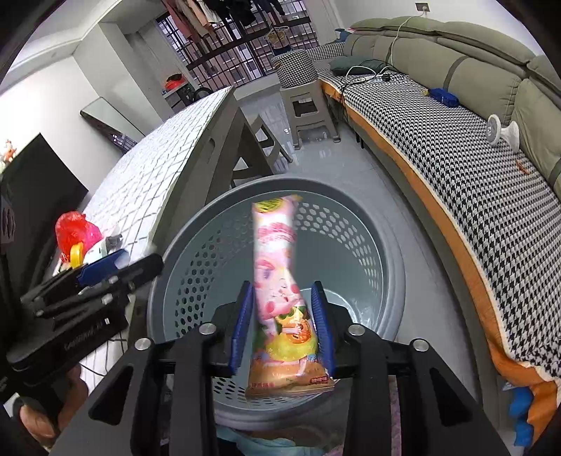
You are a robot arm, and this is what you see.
Q: What's the camera depth reading for point (389, 183)? Report lengths in centimeters. Leave out the unit.
A: 106.9
Q: I need the depth offset of point (154, 138) relative to point (334, 197), please. Report lengths in centimeters. Leave out the unit.
A: 50.4
Q: Which is nearer in depth, point (219, 74) or point (402, 146)?
A: point (402, 146)
Q: How far back from the lens is point (268, 335)? Report lengths in centimeters. Leave out the unit.
A: 9.8
Q: Please tell me the depth of point (253, 192) as seen from the camera. Report lengths in centimeters. Leave out the unit.
A: 26.5
Q: Estimate how far point (402, 146) lies from point (154, 138) in the physical scene. Report lengths in centimeters. Leave out the unit.
A: 96.6
